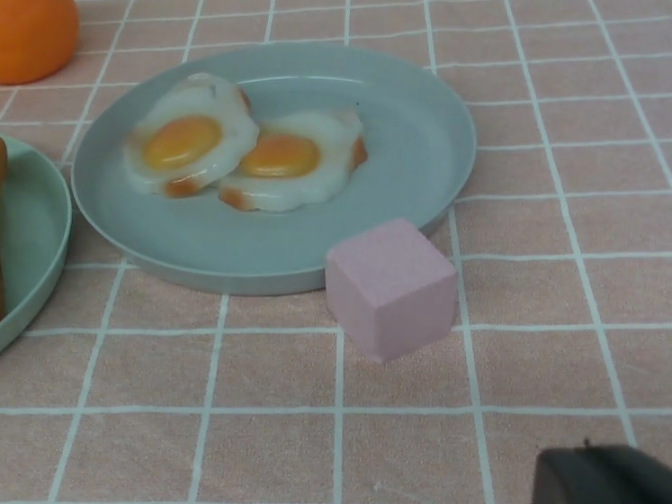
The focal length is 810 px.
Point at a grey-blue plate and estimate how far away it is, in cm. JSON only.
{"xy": [212, 248], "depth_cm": 35.9}
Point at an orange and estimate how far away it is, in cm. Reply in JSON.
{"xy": [8, 16], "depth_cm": 45.1}
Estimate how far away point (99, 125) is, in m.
0.409
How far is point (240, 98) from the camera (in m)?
0.415
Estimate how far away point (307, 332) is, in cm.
31.9
